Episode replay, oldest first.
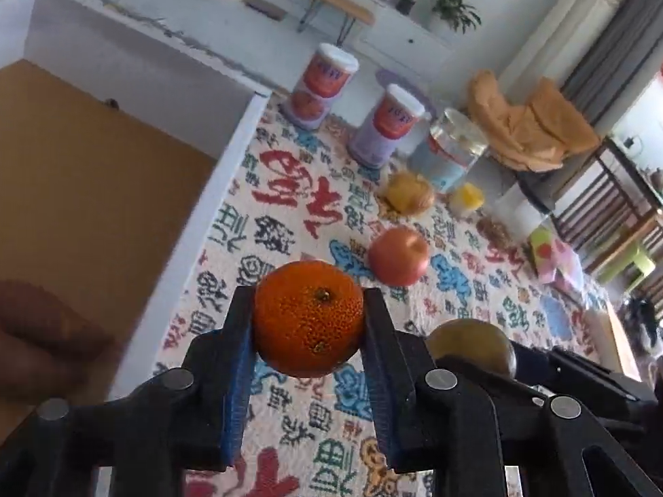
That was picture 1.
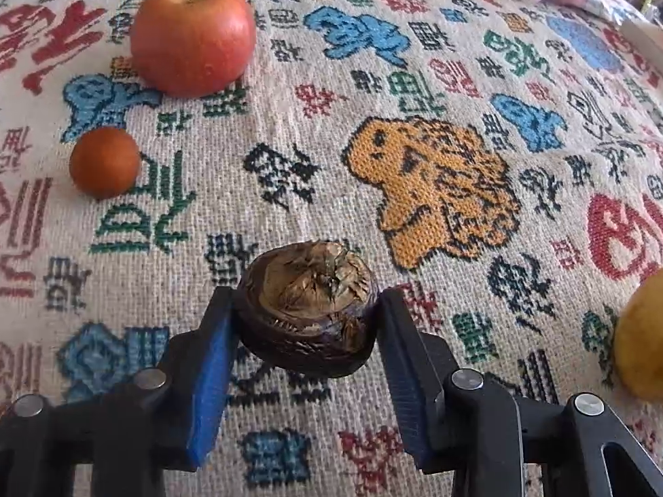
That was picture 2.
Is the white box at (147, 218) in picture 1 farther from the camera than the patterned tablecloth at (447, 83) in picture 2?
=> Yes.
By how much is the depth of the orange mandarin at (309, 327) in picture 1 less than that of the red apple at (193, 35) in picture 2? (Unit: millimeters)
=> 83 millimeters.
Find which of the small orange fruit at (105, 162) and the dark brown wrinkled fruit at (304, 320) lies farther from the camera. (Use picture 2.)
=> The small orange fruit.
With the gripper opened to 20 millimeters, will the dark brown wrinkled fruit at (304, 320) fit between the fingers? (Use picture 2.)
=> No.
